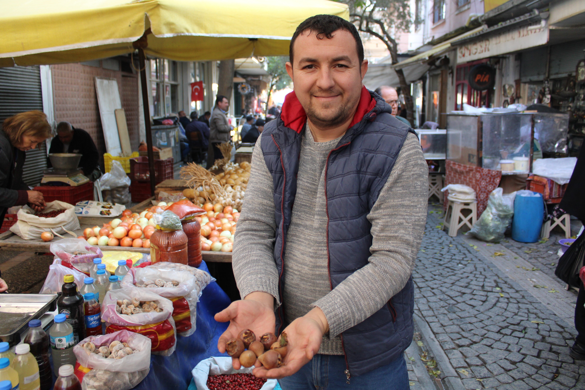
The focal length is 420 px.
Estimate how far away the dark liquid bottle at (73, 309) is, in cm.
207.2
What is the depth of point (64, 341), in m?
1.915
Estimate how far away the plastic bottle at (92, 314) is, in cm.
212.3
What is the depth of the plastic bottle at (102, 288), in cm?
242.4
